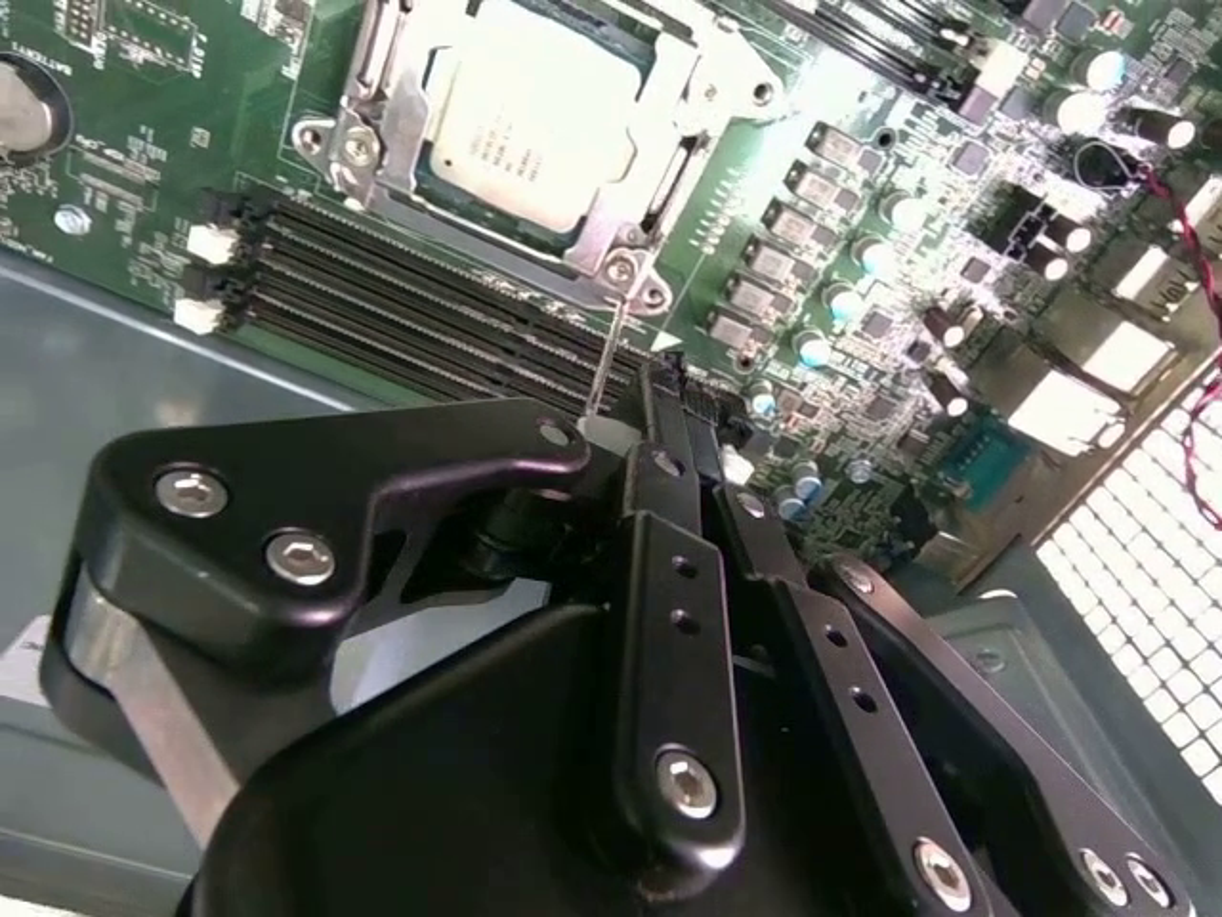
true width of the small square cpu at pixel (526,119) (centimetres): 4
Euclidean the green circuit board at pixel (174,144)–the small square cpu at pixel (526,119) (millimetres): 89
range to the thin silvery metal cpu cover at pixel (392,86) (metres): 0.17
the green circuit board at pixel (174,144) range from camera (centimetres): 19
